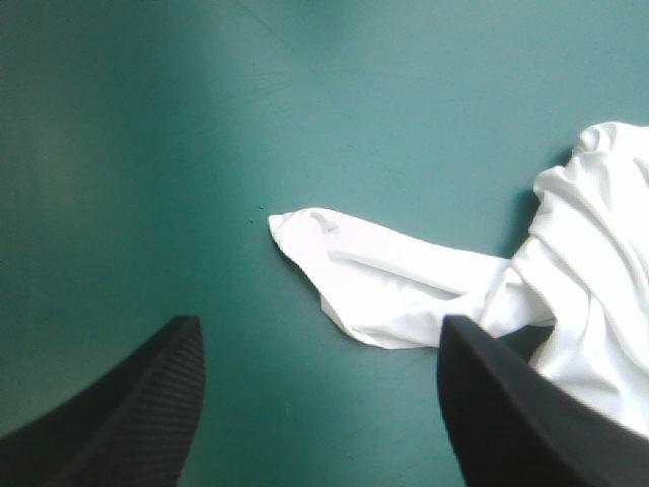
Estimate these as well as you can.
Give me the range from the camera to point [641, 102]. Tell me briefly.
420 millimetres from the camera.
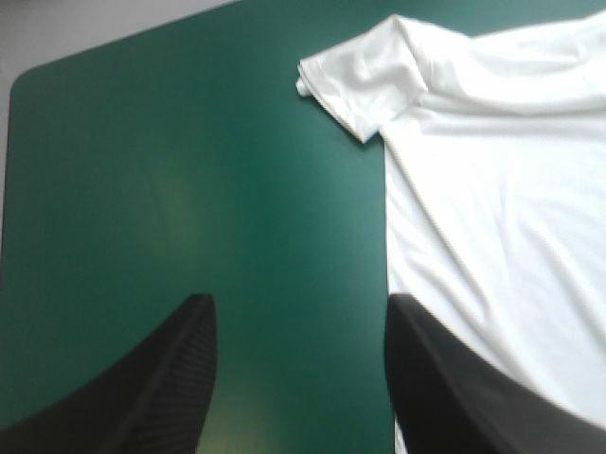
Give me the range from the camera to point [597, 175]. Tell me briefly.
419 millimetres from the camera.
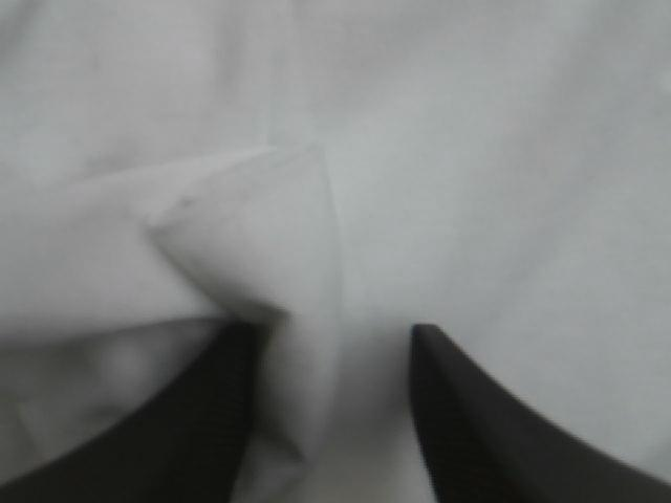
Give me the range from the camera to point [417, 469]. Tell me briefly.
136 millimetres from the camera.
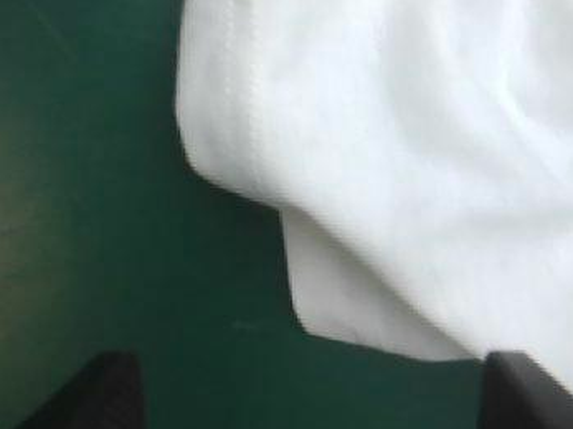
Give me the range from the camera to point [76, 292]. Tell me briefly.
205 millimetres from the camera.
